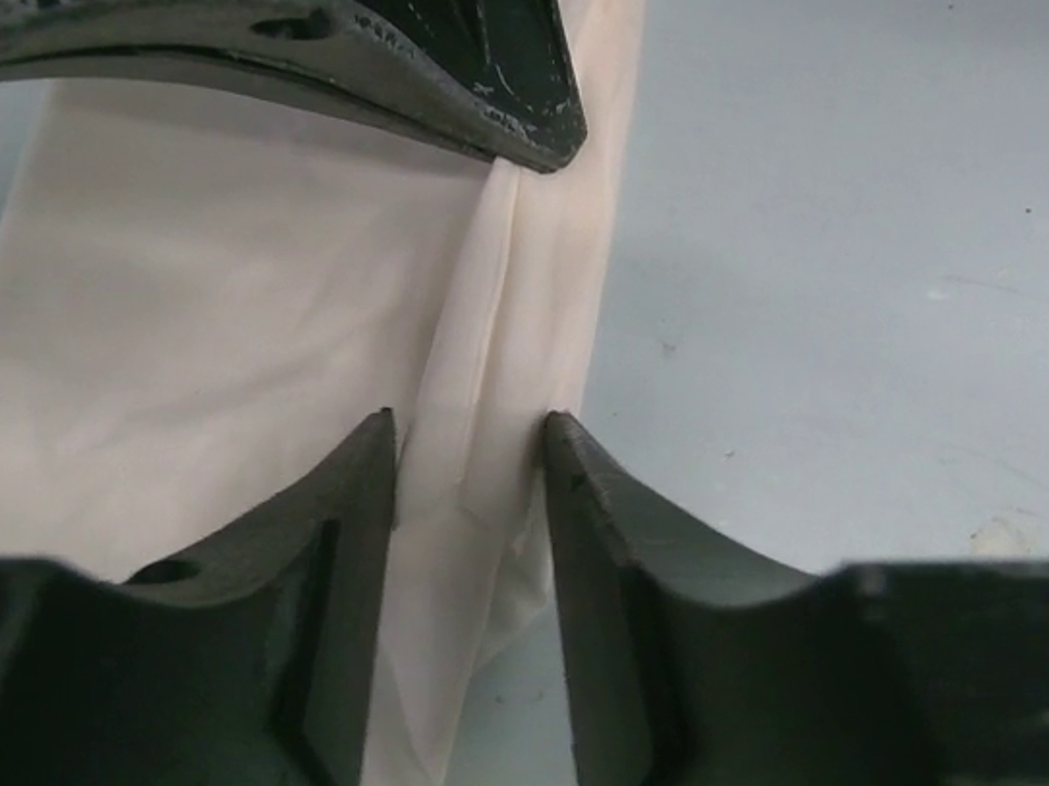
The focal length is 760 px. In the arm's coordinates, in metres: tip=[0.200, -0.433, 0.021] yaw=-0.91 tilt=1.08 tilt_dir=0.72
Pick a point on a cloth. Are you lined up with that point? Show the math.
Cloth: at (223, 275)
Going straight down, the gripper lands at: (467, 433)
Error right in the picture: about -0.054 m
Error up in the picture: about 0.035 m
Picture right, in the arm's axes = (cos(yaw), sin(yaw)) = (cos(-0.91), sin(-0.91)) = (0.614, -0.790)
Picture up, in the arm's axes = (-sin(yaw), cos(yaw)) = (0.790, 0.614)
Move = error right * picture right + error up * picture up = -0.054 * (0.614, -0.790) + 0.035 * (0.790, 0.614) = (-0.006, 0.064) m
Goal = tip + move = (0.200, -0.433) + (-0.006, 0.064) = (0.194, -0.369) m
Length of the move = sqrt((-0.006)^2 + 0.064^2) = 0.064 m
Lined up (within 0.02 m)? 0.064 >= 0.02, so no
